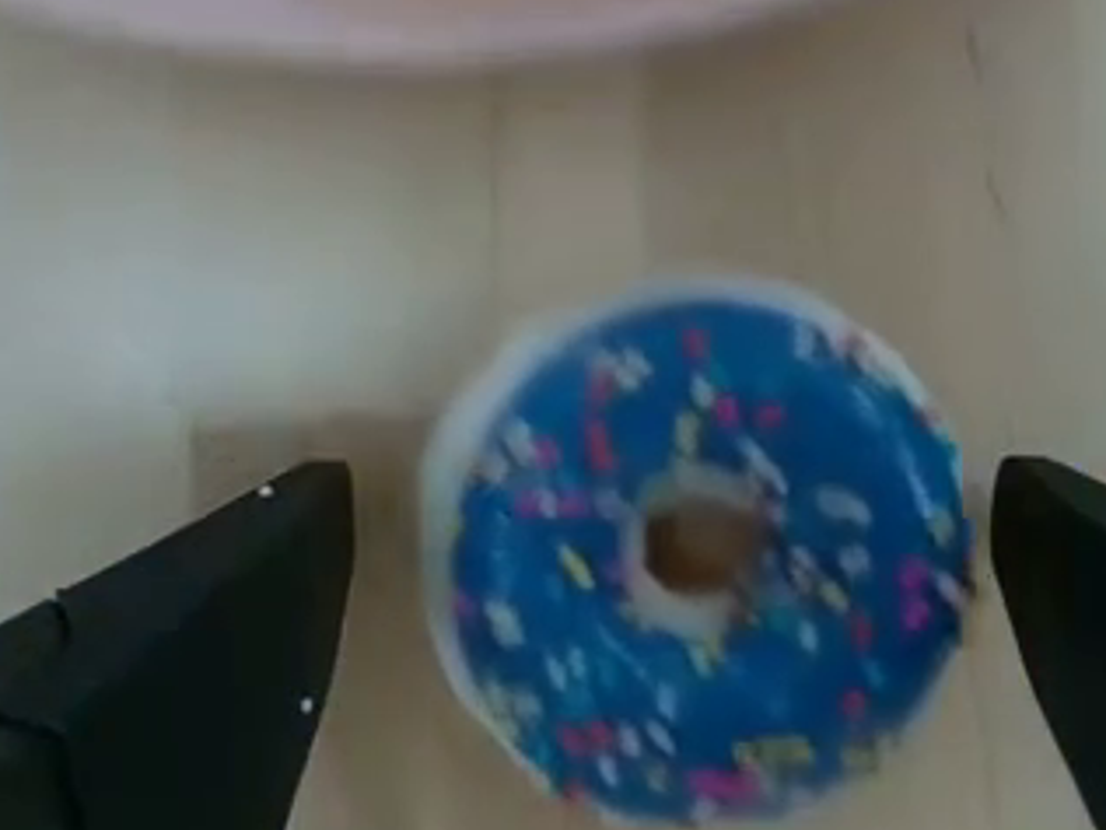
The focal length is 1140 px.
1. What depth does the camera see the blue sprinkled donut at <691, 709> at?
Around 9.2 centimeters.
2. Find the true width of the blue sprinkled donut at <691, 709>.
Around 4.5 centimeters.
